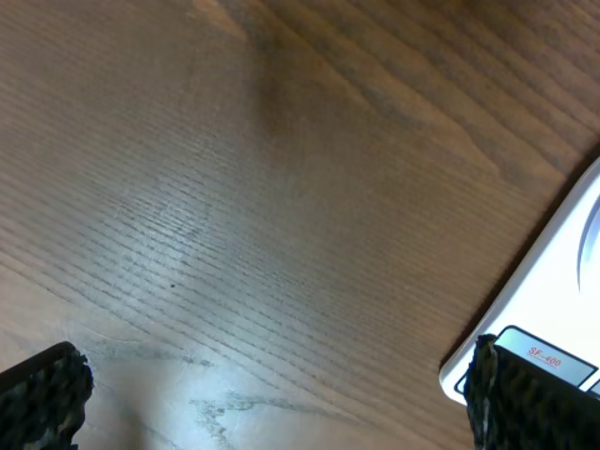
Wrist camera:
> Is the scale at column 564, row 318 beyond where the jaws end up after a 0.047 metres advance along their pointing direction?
Yes
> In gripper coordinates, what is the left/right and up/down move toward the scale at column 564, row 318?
Right 6.4 inches, down 3.0 inches
